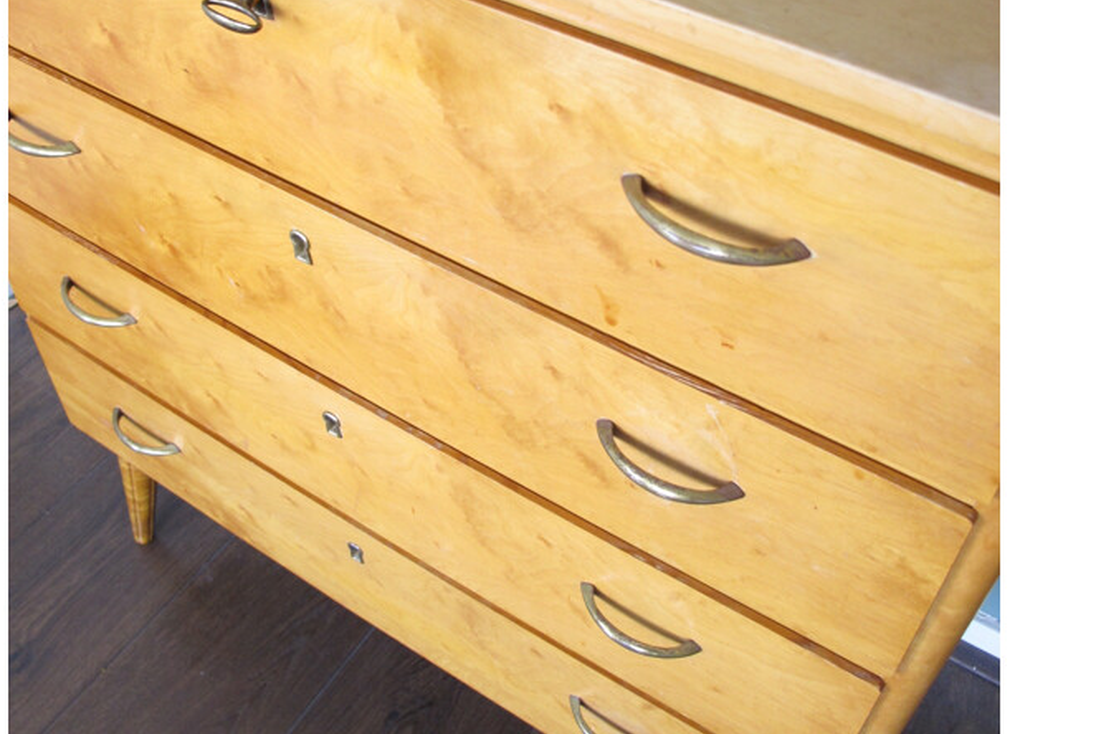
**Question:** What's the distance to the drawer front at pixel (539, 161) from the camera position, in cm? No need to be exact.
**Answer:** about 101 centimeters

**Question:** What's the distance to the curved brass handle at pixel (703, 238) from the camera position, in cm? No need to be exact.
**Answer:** about 96 centimeters

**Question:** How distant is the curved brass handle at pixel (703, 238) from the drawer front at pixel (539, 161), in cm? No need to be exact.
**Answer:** about 11 centimeters

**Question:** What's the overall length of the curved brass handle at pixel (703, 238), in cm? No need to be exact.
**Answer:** about 11 centimeters

